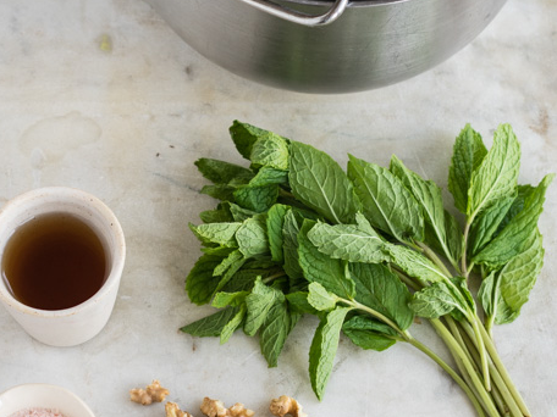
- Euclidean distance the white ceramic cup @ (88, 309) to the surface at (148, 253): 3 in.
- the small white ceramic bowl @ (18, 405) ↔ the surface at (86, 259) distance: 3 in.
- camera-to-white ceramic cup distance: 26 in.
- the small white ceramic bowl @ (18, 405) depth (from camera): 27 in.
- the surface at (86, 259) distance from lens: 27 in.
